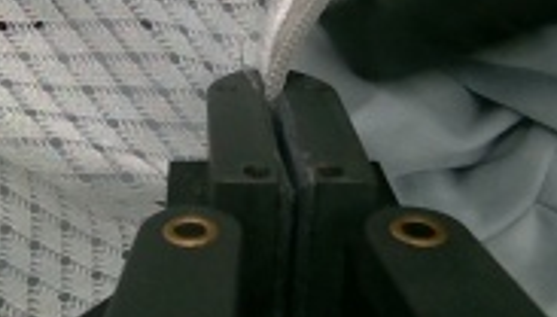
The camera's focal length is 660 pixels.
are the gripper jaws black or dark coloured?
Yes, they're dark.
From where this photo was taken, how far away is the point at (x=226, y=178)?
77 mm
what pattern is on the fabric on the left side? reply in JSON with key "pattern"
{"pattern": "diagonal criss-cross lattice with small holes"}
Depth check: is the point at (x=254, y=65) in front of the point at (x=214, y=187) from the camera's point of view?
no
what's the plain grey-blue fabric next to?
It's next to the white patterned fabric, to the right of it.
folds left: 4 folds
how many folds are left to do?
4 folds
The spot at (x=540, y=123) is how far from the camera?
171 mm
Not the pixel distance, the real one: how far is the spot at (x=540, y=123) from the point at (x=226, y=178)?
117 mm
